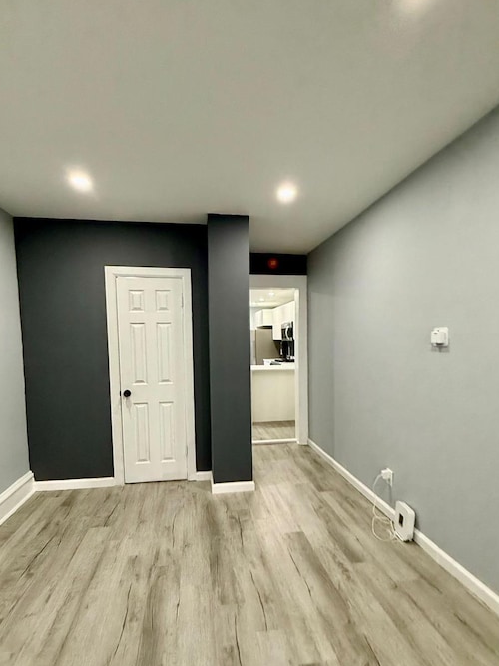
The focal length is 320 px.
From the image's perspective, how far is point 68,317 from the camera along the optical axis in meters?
3.07

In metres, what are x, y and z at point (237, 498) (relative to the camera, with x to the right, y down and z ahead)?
(-0.12, 1.52, 2.76)

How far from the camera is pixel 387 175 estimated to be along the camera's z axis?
241 cm

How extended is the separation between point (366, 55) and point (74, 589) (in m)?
2.98

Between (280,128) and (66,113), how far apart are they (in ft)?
3.61

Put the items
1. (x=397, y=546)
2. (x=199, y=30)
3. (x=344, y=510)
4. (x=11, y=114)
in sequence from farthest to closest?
1. (x=344, y=510)
2. (x=397, y=546)
3. (x=11, y=114)
4. (x=199, y=30)

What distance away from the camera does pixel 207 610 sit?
4.95ft

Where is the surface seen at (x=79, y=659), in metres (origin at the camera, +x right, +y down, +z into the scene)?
(-0.75, 1.43, 1.24)

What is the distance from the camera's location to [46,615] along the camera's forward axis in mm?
1474

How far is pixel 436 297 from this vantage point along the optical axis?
209 cm

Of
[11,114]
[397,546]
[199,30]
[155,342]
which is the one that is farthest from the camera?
[155,342]

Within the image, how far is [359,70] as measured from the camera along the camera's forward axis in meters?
1.55

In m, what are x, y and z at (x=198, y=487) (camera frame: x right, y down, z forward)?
(-0.51, 1.55, 3.02)

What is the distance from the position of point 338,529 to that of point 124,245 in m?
3.10

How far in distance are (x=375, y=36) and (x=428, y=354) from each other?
162cm

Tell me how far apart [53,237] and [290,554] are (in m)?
3.33

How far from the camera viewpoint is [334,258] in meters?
3.55

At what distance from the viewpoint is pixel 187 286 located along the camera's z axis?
327 centimetres

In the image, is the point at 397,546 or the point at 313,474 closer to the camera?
the point at 397,546

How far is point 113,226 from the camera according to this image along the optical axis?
3.19m

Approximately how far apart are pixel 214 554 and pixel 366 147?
272cm

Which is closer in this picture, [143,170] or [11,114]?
[11,114]

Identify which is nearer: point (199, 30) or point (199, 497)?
point (199, 30)
